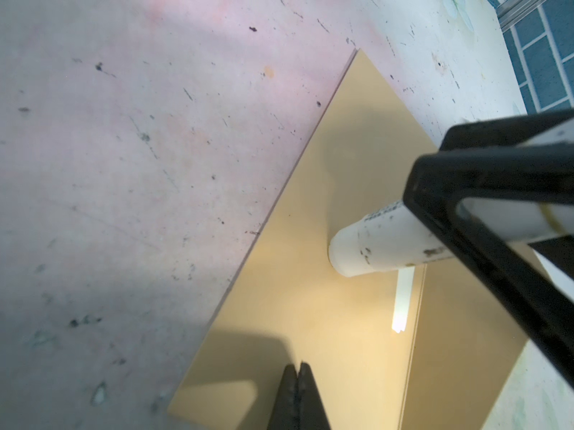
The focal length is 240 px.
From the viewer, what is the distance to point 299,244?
114mm

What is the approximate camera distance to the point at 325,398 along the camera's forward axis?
0.324 ft

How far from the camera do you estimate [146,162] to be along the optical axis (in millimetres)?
92

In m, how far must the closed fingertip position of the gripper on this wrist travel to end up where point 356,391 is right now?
0.040

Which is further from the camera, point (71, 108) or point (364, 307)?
point (364, 307)

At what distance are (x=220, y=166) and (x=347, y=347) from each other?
97mm

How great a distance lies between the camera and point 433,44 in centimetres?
26.5

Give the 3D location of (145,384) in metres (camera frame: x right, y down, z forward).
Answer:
(-0.044, 0.049, 0.073)

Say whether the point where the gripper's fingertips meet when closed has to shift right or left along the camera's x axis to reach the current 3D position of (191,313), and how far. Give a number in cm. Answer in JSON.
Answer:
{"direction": "left", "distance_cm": 3.6}

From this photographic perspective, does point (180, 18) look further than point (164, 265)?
Yes

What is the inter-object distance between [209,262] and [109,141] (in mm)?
52

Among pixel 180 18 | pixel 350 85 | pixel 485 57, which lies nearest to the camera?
pixel 180 18

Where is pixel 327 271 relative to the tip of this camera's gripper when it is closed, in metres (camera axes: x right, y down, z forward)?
(0.018, -0.032, 0.028)

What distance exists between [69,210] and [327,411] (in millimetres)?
119

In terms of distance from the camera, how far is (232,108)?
0.381 ft

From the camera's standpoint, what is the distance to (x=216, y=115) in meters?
0.111

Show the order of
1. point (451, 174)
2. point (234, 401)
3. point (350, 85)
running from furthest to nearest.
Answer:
point (350, 85)
point (234, 401)
point (451, 174)

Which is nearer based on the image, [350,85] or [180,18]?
[180,18]

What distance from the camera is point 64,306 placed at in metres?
0.070

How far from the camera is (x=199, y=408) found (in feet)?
0.254

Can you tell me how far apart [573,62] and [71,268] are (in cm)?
71.8

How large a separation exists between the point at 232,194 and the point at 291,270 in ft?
0.134

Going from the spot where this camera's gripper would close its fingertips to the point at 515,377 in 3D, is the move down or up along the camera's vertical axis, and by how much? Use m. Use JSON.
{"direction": "down", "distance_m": 0.070}

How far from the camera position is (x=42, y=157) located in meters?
0.078

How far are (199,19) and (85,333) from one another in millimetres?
128

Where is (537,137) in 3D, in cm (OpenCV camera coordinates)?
(6.6, -1.9, 6.3)

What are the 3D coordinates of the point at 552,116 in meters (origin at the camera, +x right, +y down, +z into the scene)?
(0.073, -0.025, 0.066)
